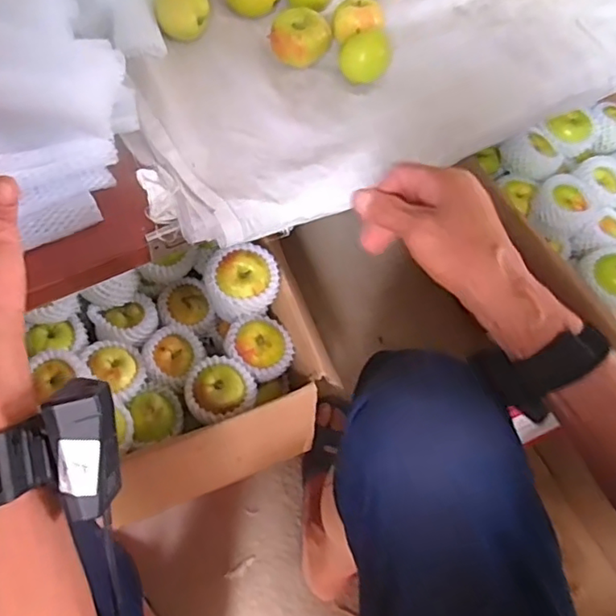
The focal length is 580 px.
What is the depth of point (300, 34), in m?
0.626
